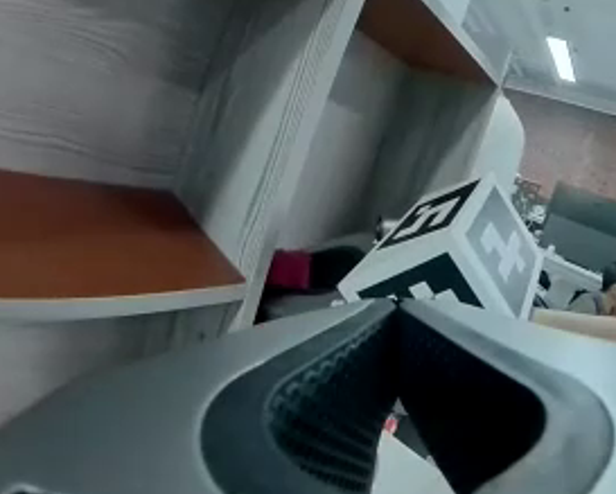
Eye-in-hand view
Let me know the depth of the point at (565, 21). (Unit: centimeters) Roughly is fine. Say it as you would aloud. -> Two hundred seventeen centimetres.
Depth reading at the point at (592, 244)? (Unit: centimeters) Roughly is fine. Say it as you would aloud. -> One hundred eighty-three centimetres.
i need the depth for the point at (335, 48)
(Unit: centimeters) Roughly is fine. Say it as you would aloud. -> Sixteen centimetres.
